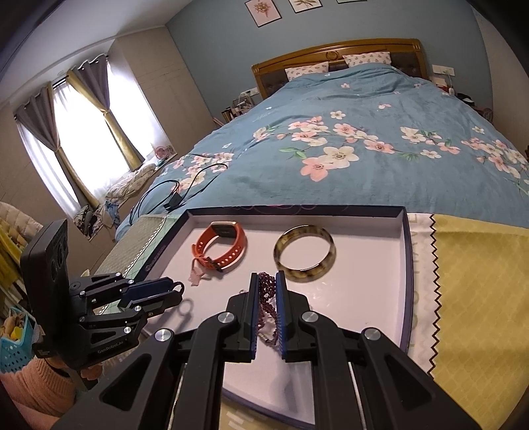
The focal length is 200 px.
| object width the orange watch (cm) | 6.5 |
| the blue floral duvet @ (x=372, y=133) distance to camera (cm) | 53.0 |
